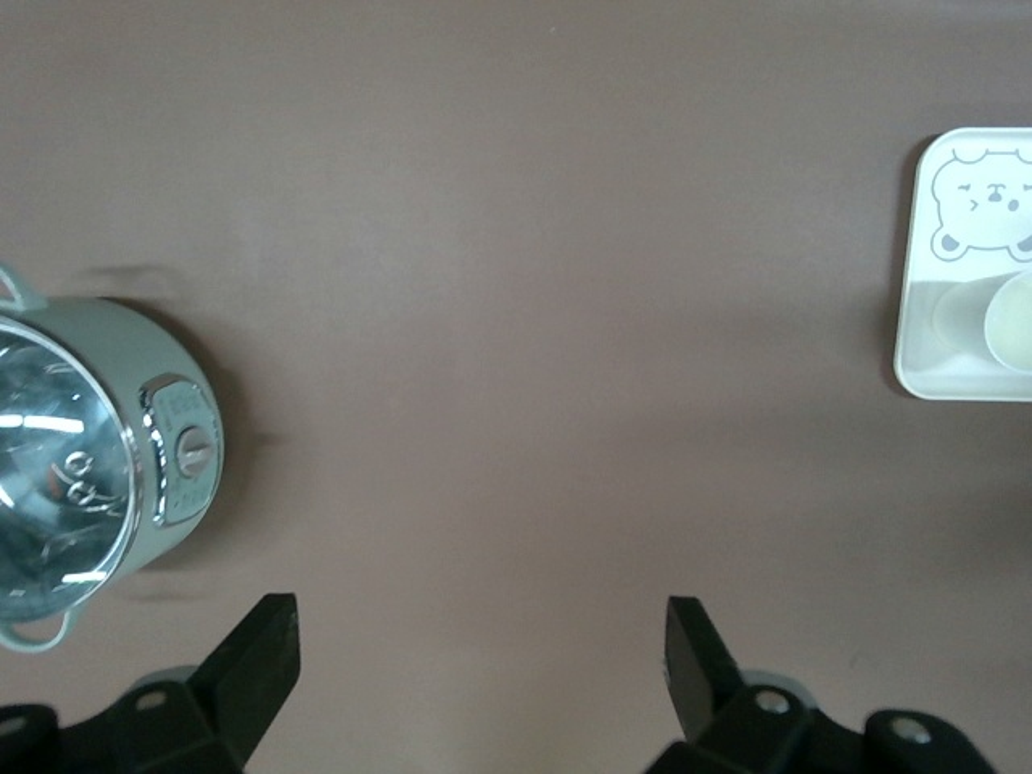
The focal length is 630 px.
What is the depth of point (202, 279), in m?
0.561
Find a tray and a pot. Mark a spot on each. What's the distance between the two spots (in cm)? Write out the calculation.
Tray: at (921, 341), depth ≈ 53.2 cm
Pot: at (97, 470), depth ≈ 51.5 cm
Offset in the image plane ≈ 70.4 cm
Depth offset = 53.2 − 51.5 = 1.7 cm
Distance = √(offset in the image plane² + depth offset²) = √(70.4² + 1.7²) = 70.4 cm
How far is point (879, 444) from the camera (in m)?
0.553
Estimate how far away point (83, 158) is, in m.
0.548
